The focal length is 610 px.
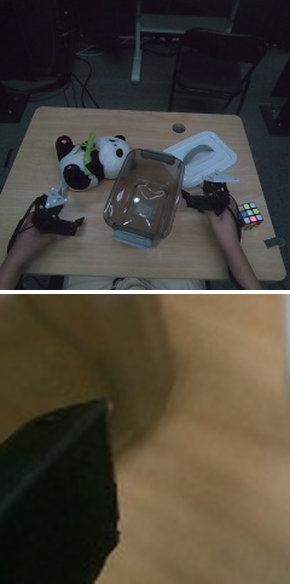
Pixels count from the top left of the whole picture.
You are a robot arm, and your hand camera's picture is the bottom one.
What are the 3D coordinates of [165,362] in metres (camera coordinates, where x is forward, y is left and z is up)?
(0.171, -0.007, 0.021)

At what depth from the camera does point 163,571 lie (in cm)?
13.9

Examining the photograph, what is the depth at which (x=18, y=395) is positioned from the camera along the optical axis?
0.178 metres

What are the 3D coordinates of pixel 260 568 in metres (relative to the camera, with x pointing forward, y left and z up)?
(0.133, -0.026, -0.029)

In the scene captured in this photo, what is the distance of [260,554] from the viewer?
0.135 metres

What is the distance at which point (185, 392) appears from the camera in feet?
0.538

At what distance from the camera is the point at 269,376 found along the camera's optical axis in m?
0.159

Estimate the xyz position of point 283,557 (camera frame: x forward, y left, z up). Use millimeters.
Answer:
(133, -31, -26)

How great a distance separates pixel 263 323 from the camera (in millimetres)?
170

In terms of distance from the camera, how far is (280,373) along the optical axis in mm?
159

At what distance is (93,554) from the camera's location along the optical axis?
0.089 metres

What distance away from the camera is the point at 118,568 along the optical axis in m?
0.143
